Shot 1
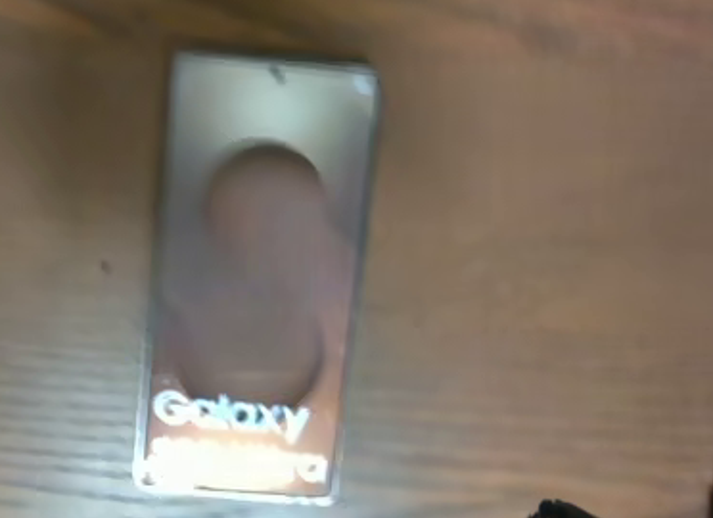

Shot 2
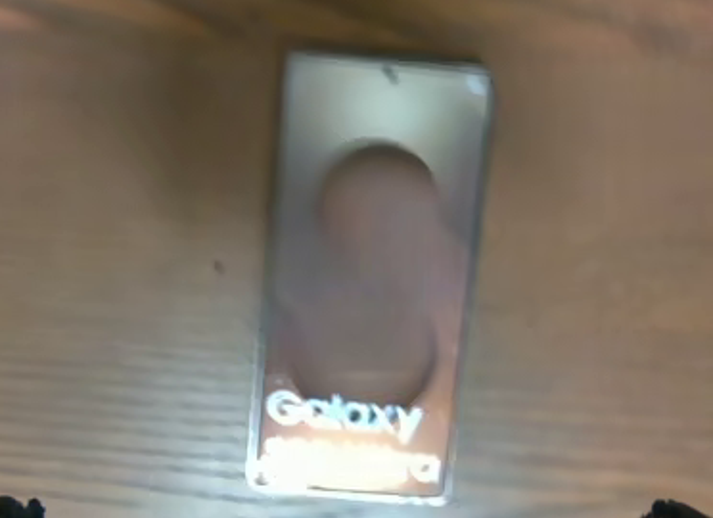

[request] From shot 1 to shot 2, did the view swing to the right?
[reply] no
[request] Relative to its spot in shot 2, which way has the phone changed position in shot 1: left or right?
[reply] left
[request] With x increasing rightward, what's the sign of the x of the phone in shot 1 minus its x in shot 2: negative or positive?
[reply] negative
